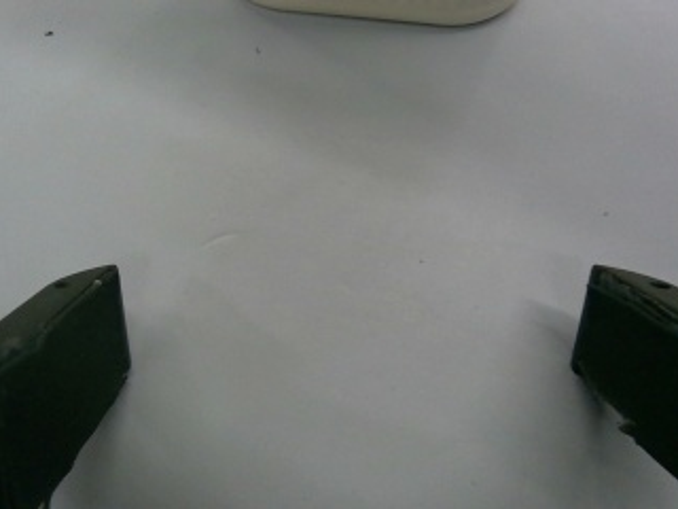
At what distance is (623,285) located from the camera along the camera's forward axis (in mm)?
77

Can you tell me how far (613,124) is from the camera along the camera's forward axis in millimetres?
128

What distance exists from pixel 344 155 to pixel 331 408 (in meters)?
0.06

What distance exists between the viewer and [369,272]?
107mm

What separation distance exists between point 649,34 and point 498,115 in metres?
0.06

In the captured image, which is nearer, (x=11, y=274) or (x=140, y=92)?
(x=11, y=274)

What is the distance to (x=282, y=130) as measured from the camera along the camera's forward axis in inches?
4.82

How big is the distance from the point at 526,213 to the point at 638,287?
4.3cm

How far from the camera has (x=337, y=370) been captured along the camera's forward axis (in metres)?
0.10

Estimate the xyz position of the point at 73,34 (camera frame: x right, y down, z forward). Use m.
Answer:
(-0.081, -0.067, 0.135)

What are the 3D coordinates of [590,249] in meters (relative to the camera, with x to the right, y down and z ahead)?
(0.059, -0.001, 0.112)

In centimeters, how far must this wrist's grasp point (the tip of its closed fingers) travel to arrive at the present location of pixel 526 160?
5.7

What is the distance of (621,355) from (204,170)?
0.10 metres

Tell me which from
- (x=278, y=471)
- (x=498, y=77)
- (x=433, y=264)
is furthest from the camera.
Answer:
(x=498, y=77)

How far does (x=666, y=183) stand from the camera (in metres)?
0.12

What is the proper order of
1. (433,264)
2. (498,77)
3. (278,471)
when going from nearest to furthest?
(278,471) < (433,264) < (498,77)

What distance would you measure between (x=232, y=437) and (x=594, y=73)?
0.449ft

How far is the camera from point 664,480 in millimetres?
91

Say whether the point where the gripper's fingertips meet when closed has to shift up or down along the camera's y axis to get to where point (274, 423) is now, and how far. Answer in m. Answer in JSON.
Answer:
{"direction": "down", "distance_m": 0.028}

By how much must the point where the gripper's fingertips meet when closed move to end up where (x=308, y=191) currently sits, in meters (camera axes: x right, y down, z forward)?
(-0.009, -0.022, 0.002)

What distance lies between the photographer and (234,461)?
0.291 ft

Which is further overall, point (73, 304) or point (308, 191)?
point (308, 191)

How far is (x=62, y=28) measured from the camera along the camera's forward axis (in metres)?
0.14

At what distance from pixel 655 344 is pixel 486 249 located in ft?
0.15

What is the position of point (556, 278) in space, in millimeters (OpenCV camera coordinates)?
(49, 6, 108)

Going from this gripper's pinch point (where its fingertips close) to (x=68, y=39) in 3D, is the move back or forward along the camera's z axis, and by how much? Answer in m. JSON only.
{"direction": "forward", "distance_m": 0.021}

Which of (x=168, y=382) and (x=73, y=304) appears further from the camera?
(x=168, y=382)
